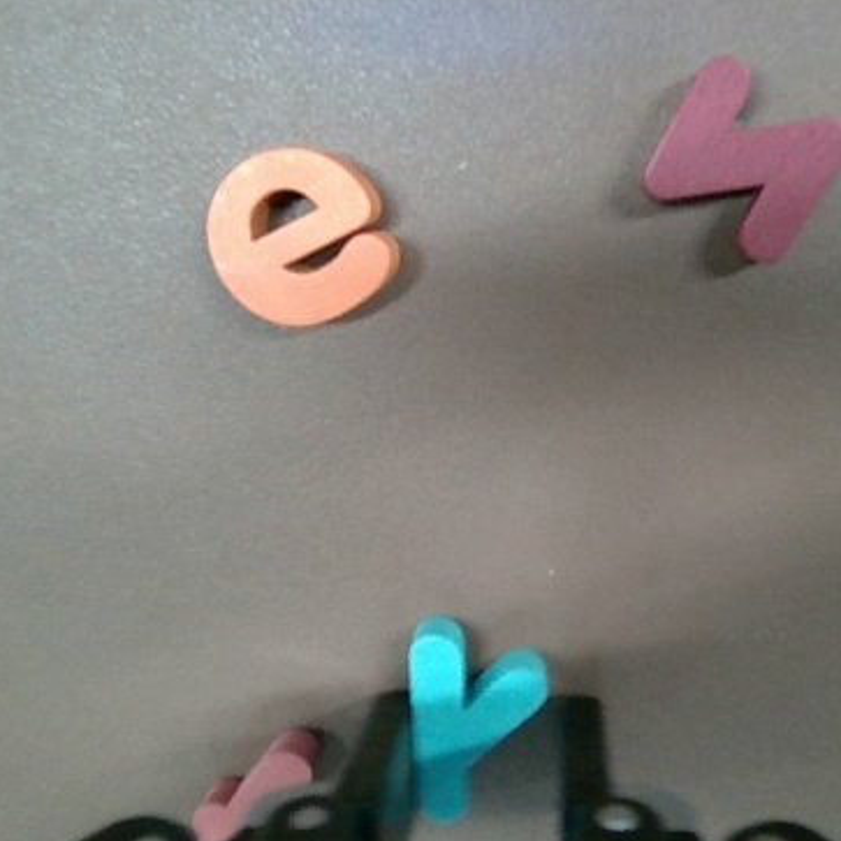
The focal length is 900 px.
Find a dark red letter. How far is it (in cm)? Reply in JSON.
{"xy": [747, 163], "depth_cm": 12.9}
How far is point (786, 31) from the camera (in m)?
0.13
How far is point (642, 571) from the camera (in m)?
0.15
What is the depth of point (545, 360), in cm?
14.3
